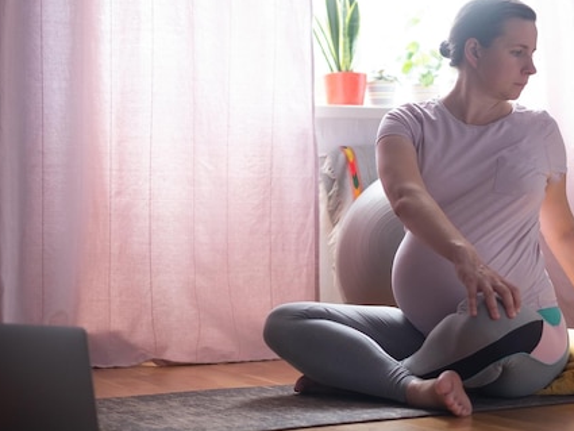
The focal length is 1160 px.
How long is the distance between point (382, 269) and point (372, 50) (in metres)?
1.12

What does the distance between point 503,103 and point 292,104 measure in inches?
41.0

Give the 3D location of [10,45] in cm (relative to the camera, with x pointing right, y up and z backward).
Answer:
(-71, 44, -298)

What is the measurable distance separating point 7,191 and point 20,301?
0.94ft

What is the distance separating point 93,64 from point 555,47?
1582 mm

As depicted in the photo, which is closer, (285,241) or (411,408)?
(411,408)

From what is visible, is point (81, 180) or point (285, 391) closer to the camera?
point (285, 391)

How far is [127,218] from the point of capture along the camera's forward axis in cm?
312

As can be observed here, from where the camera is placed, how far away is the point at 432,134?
2335mm

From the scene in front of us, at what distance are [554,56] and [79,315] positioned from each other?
1796 mm

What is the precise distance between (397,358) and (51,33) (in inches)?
52.5

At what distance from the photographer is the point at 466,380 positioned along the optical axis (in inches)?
84.7

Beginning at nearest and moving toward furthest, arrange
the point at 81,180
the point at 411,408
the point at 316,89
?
the point at 411,408 < the point at 81,180 < the point at 316,89

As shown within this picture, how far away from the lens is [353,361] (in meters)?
2.18

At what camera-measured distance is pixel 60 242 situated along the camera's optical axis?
120 inches

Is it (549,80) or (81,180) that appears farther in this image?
(549,80)

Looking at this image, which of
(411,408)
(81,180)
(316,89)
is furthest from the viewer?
(316,89)

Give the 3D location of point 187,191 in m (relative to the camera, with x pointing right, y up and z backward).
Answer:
(-0.27, 0.07, -3.19)

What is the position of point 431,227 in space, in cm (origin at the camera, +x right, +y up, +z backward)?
(26, -2, -206)

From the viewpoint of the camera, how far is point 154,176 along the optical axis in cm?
315

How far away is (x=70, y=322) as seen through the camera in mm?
3036

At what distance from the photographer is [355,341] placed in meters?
2.19

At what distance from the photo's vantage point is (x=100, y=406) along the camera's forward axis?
7.17 feet
